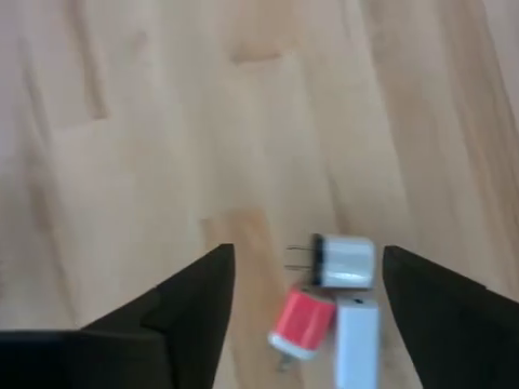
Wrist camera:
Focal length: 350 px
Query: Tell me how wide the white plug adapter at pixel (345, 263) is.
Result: 4.2 centimetres
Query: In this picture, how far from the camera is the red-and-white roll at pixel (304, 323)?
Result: 22.4 centimetres
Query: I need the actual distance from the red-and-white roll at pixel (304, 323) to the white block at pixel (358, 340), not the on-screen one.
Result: 3.5 centimetres
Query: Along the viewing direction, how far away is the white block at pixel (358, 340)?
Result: 21.5 centimetres
